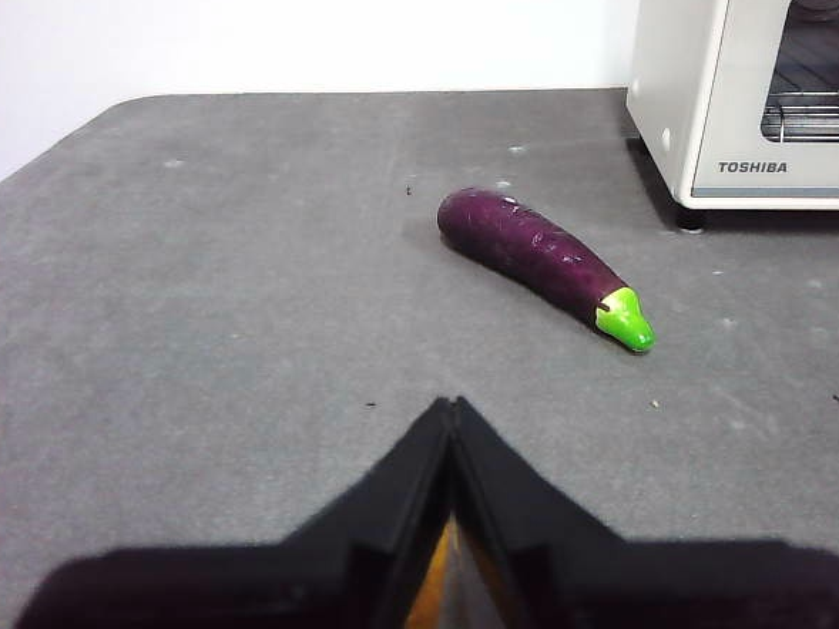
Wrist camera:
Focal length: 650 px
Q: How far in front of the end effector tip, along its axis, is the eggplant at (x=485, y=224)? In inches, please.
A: 10.8 inches
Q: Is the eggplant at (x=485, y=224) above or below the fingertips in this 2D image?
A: above
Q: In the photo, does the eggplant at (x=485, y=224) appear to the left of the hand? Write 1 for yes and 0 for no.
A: 0
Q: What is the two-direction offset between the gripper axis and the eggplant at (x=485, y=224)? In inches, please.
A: 0.8 inches right, 1.1 inches down
